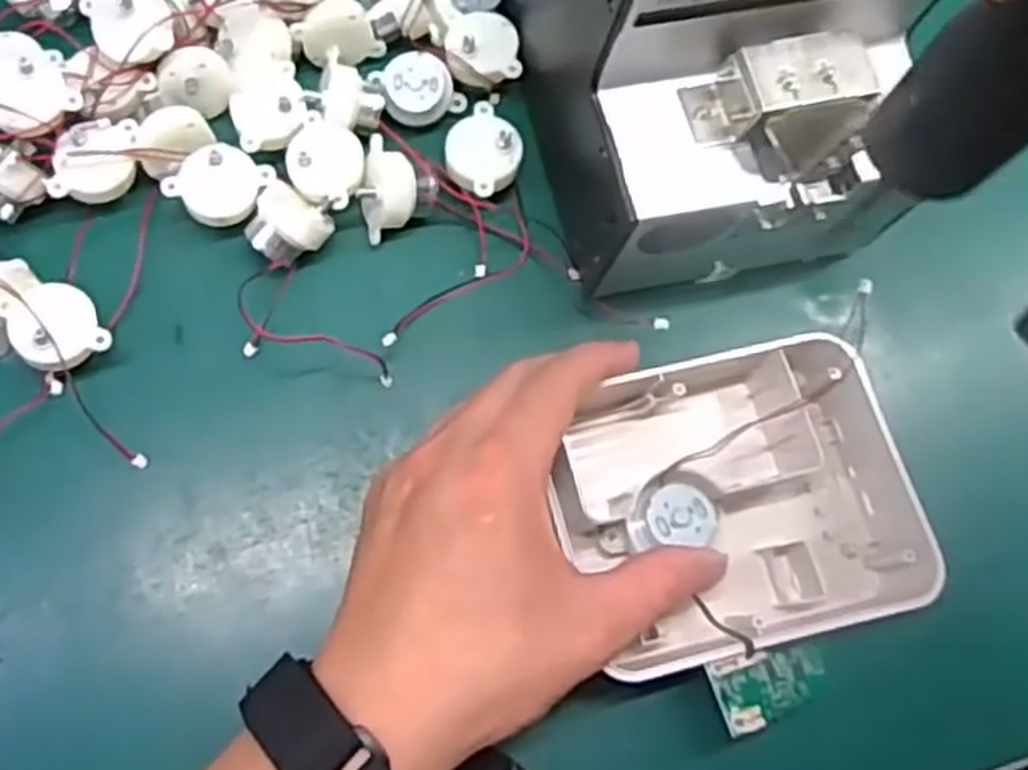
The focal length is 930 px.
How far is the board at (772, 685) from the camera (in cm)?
31.5
